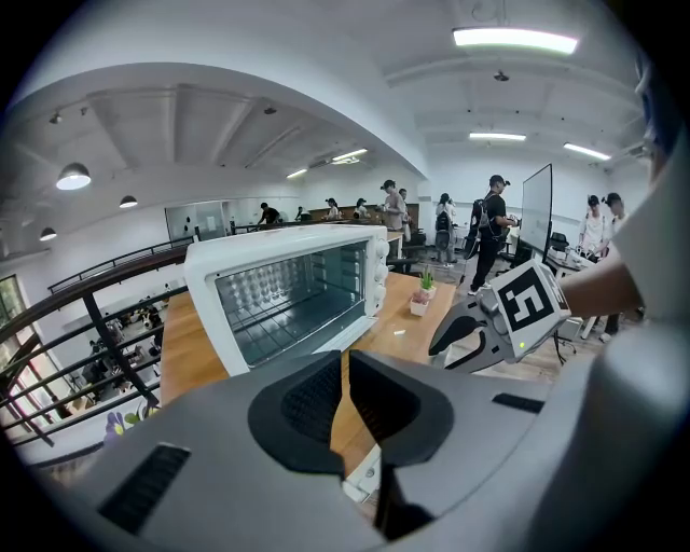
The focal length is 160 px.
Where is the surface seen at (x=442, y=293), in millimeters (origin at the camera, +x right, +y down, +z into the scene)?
(404, 84, 603)

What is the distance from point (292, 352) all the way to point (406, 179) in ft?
17.602

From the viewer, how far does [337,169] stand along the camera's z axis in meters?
5.036

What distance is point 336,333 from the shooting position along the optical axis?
0.377 metres

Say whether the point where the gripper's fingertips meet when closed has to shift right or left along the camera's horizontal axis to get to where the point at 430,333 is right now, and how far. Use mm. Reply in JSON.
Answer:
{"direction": "right", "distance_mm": 230}

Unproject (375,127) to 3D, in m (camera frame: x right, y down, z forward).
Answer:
(0.440, -2.001, 1.769)

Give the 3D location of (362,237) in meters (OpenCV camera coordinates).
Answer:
(0.042, -0.077, 0.347)

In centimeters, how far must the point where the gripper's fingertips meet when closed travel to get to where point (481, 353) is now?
19.2

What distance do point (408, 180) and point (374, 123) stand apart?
119.82 inches

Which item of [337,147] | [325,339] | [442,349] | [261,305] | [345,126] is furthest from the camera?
[337,147]

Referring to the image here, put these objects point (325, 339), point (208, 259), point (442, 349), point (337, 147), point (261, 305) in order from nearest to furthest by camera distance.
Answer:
point (208, 259), point (442, 349), point (325, 339), point (261, 305), point (337, 147)

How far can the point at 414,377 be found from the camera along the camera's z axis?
65 millimetres

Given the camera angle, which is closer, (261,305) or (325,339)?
(325,339)

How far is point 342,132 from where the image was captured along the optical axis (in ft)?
10.609

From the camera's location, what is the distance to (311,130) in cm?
311.6

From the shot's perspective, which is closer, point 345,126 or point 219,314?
point 219,314

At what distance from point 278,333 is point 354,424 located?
0.275m

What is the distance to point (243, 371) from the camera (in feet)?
0.642

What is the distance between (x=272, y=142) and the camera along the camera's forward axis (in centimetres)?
337.5

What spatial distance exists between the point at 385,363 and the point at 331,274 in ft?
1.363

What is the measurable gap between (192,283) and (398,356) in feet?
1.290

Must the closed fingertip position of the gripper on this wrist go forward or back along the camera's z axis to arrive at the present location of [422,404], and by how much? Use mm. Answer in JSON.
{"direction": "back", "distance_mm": 63}

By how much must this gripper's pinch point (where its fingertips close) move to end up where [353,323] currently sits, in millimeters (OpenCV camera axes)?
(17, 81, 307)

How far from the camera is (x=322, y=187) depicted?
539.9 cm

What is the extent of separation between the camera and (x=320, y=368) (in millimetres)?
82

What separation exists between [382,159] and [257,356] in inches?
223.85

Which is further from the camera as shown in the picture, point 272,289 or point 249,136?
point 249,136
